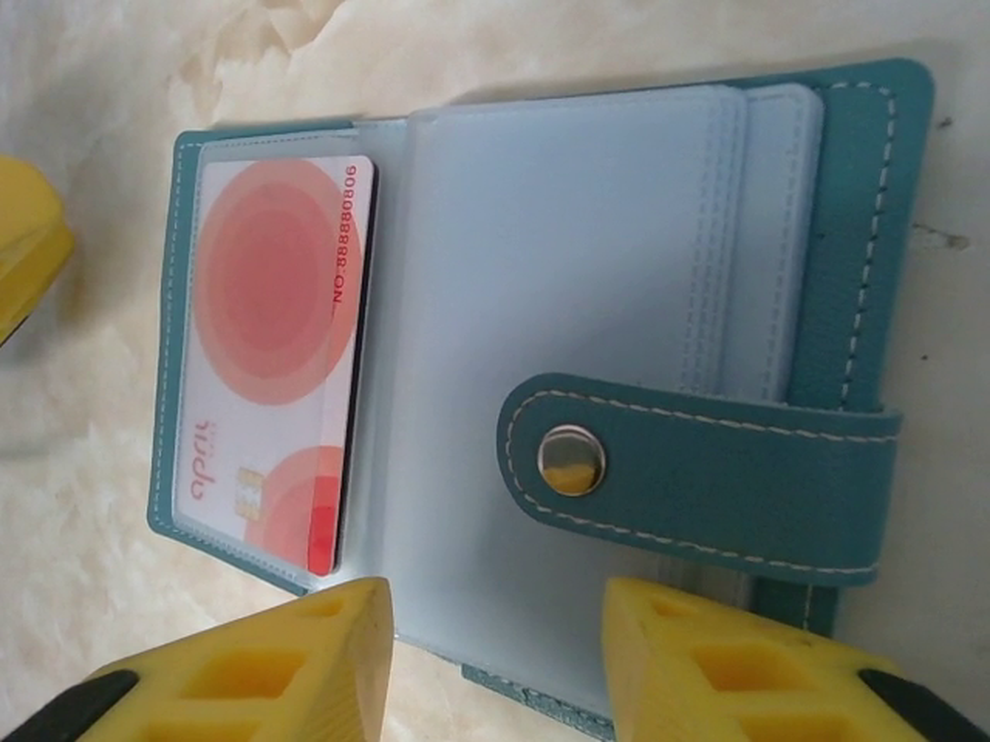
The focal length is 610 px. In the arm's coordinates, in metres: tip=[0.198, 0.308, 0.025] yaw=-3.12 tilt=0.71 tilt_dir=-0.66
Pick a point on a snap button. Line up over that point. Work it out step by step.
Snap button: at (573, 455)
Where the gripper would land: (526, 590)
Error right in the picture ≈ 0.013 m
Error up in the picture ≈ 0.025 m
Picture right, in the arm's axes = (cos(yaw), sin(yaw)) = (cos(-3.12), sin(-3.12)) = (-1.000, -0.022)
Picture up, in the arm's axes = (-sin(yaw), cos(yaw)) = (0.022, -1.000)
Move = error right * picture right + error up * picture up = 0.013 * (-1.000, -0.022) + 0.025 * (0.022, -1.000) = (-0.012, -0.025) m
Goal = tip + move = (0.198, 0.308) + (-0.012, -0.025) = (0.186, 0.283) m
Distance to move = sqrt((-0.012)^2 + (-0.025)^2) = 0.028 m
Lined up before moving (within 0.02 m)? 0.028 >= 0.02, so no
